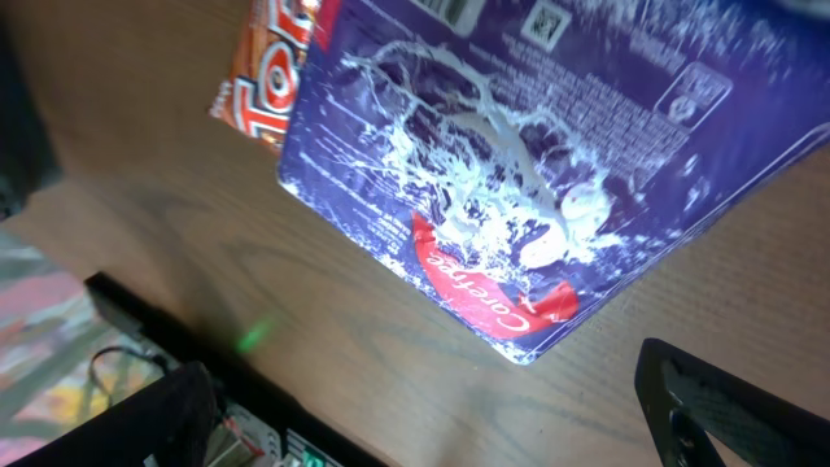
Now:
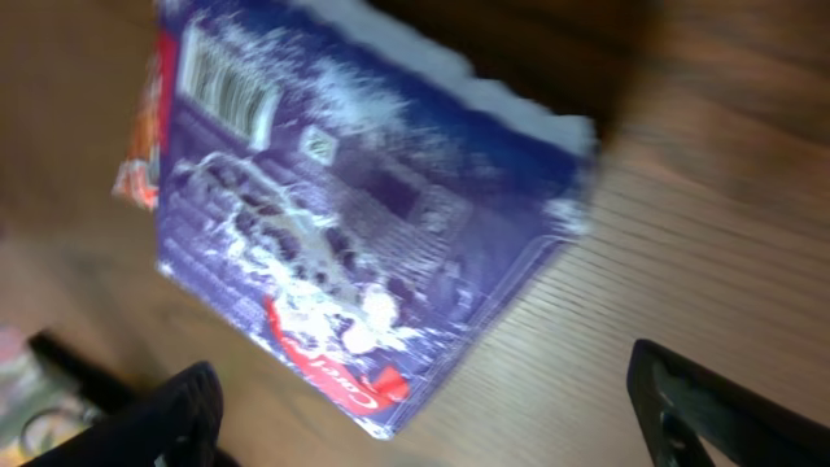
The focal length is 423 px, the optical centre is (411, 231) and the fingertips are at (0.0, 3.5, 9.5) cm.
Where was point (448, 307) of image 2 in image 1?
[671, 209]
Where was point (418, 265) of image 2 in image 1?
[646, 160]
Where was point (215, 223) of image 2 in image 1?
[376, 128]
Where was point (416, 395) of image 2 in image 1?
[583, 315]
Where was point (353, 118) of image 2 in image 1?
out of view
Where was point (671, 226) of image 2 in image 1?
out of view
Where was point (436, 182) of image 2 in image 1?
[694, 58]
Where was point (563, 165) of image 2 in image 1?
out of view
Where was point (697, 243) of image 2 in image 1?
out of view
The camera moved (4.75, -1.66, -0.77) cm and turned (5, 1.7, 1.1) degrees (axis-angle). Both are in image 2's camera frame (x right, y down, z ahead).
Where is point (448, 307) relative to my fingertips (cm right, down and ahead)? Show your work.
Match in image 1: (671, 209)
Lens distortion: small
Without the rotation = (671, 209) rotated by (-5, -1.7, -1.1) degrees = (654, 241)
Parallax in x = 654 - 448 = 206 px
Pixels from centre = 654 - 411 = 243 px
Depth = (focal length * move right - pixels from centre * move ahead) / parallax = (423 * 4.75 - 243 * (-0.77)) / 206 = (2009.25 - (-187.11)) / 206 = 2196.36 / 206 = 10.7 cm
Right of the camera = (x - centre x) * depth / focal length = (448 - 411) * 10.7 / 423 = 0.9 cm
Down from the camera = (y - centre y) * depth / focal length = (307 - 231) * 10.7 / 423 = 1.9 cm
Offset = (right, down, depth) - fingertips = (0.9, 1.9, 10.7) - (0.0, 3.5, 9.5) = (0.9, -1.6, 1.2) cm
If I closed now, would that point be between the fingertips? no
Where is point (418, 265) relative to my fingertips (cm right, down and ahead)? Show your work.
Match in image 1: (646, 160)
Lens distortion: small
Without the rotation = (646, 160) rotated by (-5, -1.7, -1.1) degrees = (626, 194)
Parallax in x = 626 - 418 = 208 px
Pixels from centre = 626 - 411 = 215 px
Depth = (focal length * move right - pixels from centre * move ahead) / parallax = (423 * 4.75 - 215 * (-0.77)) / 208 = (2009.25 - (-165.55)) / 208 = 2174.8 / 208 = 10.5 cm
Right of the camera = (x - centre x) * depth / focal length = (418 - 411) * 10.5 / 423 = 0.2 cm
Down from the camera = (y - centre y) * depth / focal length = (265 - 231) * 10.5 / 423 = 0.8 cm
Offset = (right, down, depth) - fingertips = (0.2, 0.8, 10.5) - (0.0, 3.5, 9.5) = (0.2, -2.7, 1.0) cm
If I closed now, would that point be between the fingertips? no
